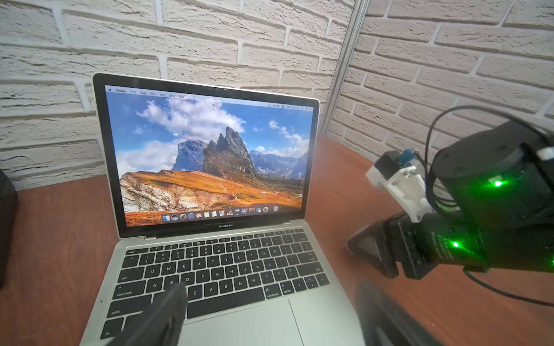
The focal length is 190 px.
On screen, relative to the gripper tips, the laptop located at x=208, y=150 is higher.
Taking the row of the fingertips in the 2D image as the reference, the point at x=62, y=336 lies below it.
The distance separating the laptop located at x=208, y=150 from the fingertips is 237 mm.
